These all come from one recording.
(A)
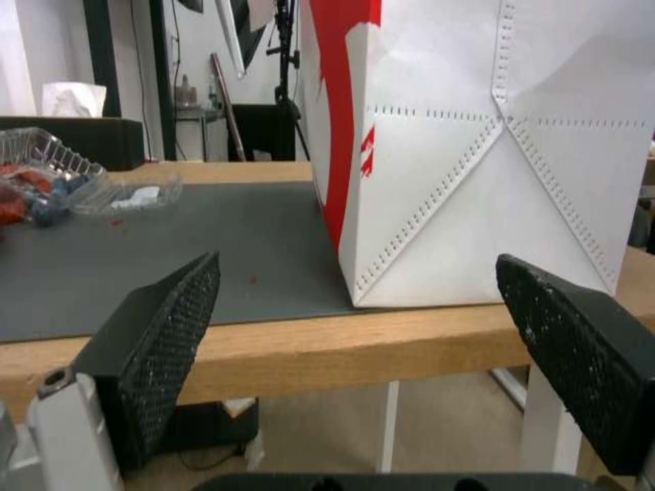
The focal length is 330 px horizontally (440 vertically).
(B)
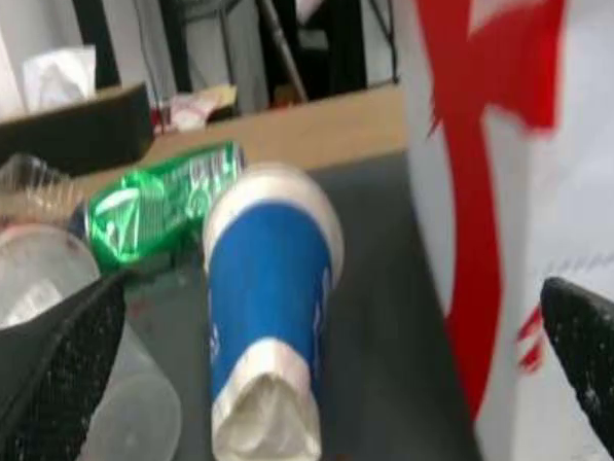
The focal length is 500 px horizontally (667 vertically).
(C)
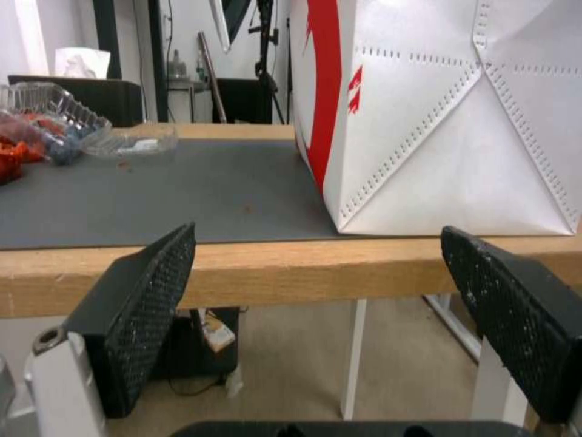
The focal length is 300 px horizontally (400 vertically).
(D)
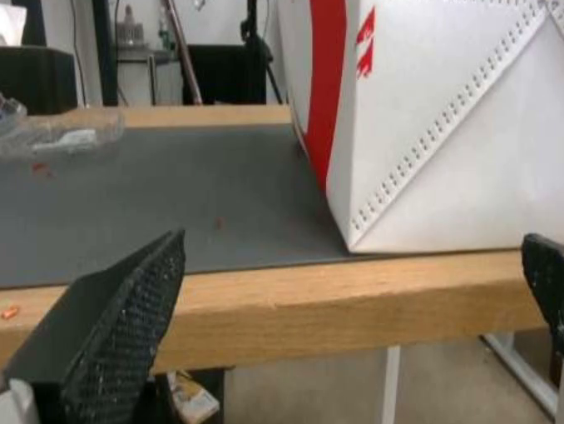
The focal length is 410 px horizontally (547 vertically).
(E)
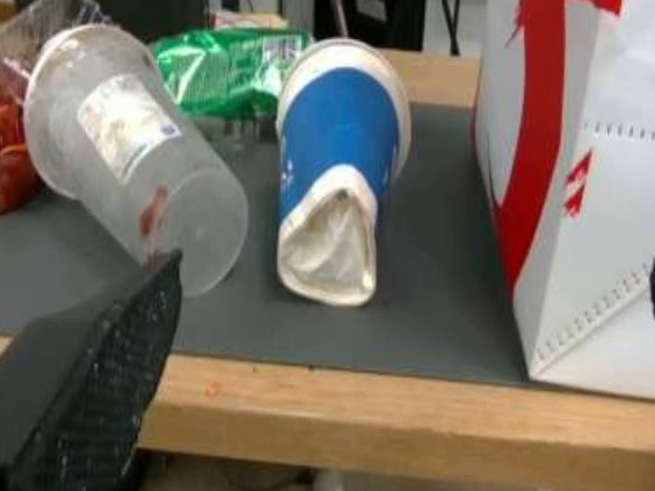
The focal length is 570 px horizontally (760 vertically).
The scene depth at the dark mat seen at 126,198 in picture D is 302 mm.
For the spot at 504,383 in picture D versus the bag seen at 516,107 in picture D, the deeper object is the spot at 504,383 in picture D.
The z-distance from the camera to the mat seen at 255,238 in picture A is 339 mm.
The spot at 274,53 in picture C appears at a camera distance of 2561 mm.
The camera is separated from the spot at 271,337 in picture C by 1375 mm.
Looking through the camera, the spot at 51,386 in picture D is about 69 mm away.
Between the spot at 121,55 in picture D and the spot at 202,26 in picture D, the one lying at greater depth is the spot at 202,26 in picture D.
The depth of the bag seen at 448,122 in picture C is 202 mm.
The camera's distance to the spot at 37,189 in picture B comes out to 538 mm.
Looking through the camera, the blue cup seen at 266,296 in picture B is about 256 mm away.
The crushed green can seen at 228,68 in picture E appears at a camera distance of 492 mm.
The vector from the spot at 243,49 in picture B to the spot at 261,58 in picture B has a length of 502 mm.
